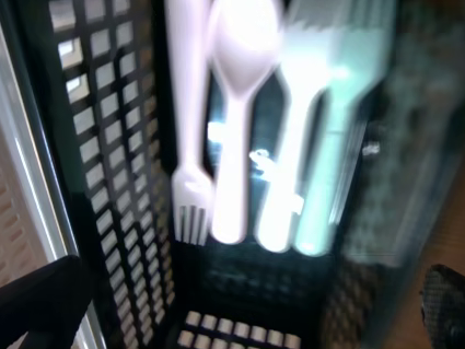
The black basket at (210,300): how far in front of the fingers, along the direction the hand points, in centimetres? approx. 12.7 centimeters
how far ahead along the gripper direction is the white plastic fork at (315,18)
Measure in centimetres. approx. 8.9 centimeters
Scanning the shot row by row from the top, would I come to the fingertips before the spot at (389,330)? yes
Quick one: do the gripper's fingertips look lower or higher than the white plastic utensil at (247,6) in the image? lower
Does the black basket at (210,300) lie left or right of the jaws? left
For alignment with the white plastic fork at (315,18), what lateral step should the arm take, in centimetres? 2.6 centimeters to the right
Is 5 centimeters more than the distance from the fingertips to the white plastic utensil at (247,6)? no
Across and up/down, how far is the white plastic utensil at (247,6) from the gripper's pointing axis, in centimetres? 0.3 centimeters to the left, then 6.7 centimeters up
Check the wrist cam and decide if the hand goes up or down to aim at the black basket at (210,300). down
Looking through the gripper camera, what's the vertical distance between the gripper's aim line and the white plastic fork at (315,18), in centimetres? 6.3 centimeters up
